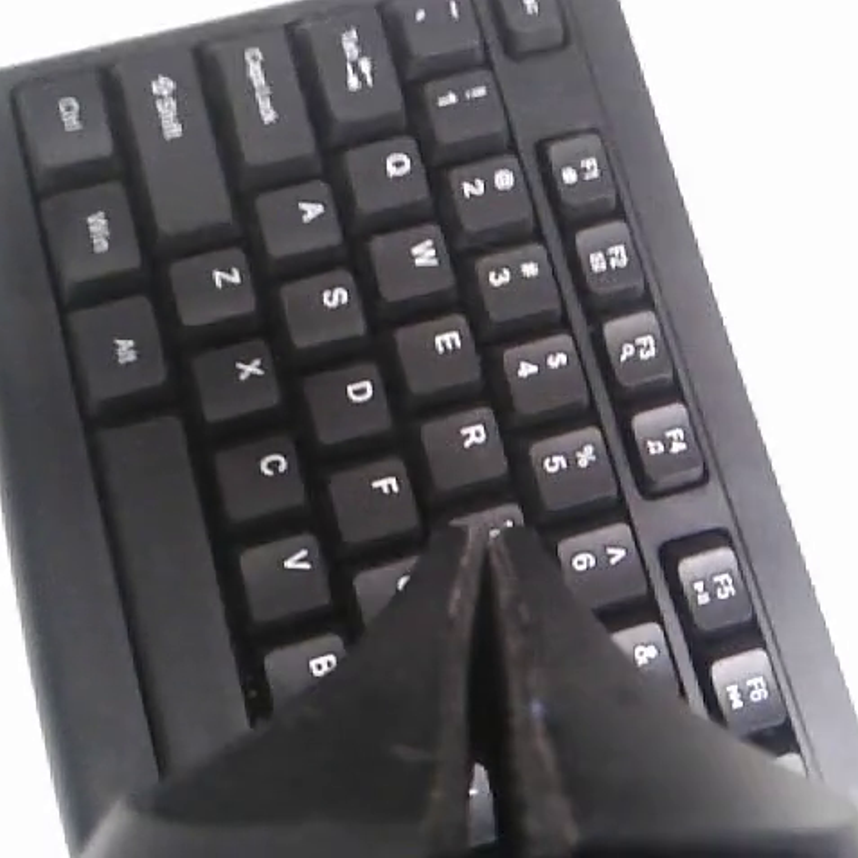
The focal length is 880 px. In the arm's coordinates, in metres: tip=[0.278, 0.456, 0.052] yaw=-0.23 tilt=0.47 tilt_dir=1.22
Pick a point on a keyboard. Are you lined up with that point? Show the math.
Keyboard: at (340, 281)
Going straight down, the gripper lands at: (461, 598)
Gap right in the image ~ -0.024 m
Gap up in the image ~ 0.060 m
Image right, in the arm's axes = (cos(yaw), sin(yaw)) = (cos(-0.23), sin(-0.23)) = (0.974, -0.228)
Image up, in the arm's axes = (-sin(yaw), cos(yaw)) = (0.228, 0.974)
Move = gap right * image right + gap up * image up = -0.024 * (0.974, -0.228) + 0.060 * (0.228, 0.974) = (-0.010, 0.064) m
Goal = tip + move = (0.278, 0.456) + (-0.010, 0.064) = (0.268, 0.520) m
Length of the move = sqrt((-0.010)**2 + 0.064**2) = 0.065 m
Lined up (within 0.02 m)? 0.065 >= 0.02, so no
